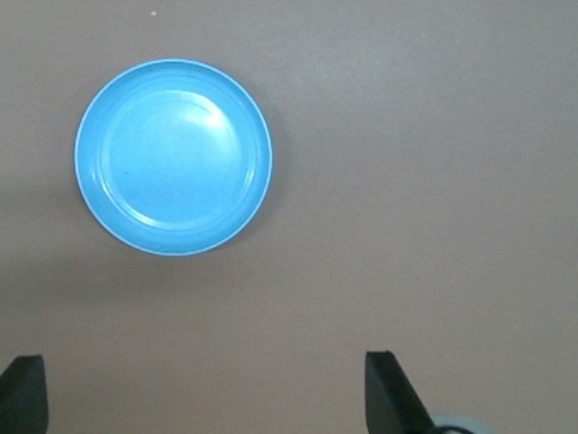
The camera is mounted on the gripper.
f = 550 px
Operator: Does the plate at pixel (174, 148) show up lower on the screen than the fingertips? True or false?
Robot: False.
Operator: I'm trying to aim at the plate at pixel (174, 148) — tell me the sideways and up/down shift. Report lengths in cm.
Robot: left by 5.4, up by 3.1
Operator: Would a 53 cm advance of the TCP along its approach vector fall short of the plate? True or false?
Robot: False.
